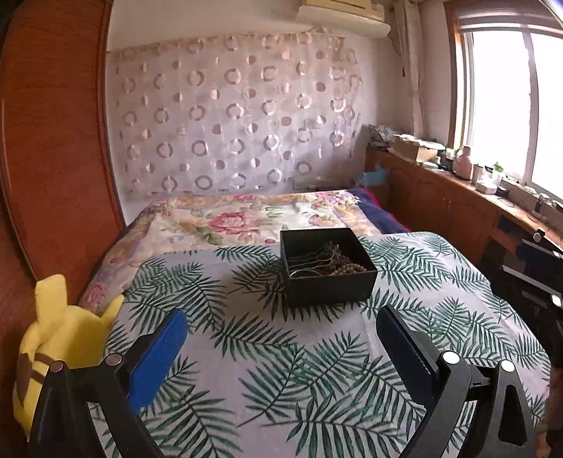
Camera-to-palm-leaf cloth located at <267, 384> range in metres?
Somewhere near 0.220 meters.

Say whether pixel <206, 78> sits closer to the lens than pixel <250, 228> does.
no

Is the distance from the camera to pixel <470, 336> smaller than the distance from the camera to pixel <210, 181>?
yes

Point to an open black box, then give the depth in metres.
<329, 285>, 0.307 meters

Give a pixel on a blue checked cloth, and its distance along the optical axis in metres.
I'd need a view that shows the blue checked cloth, and this one doesn't.

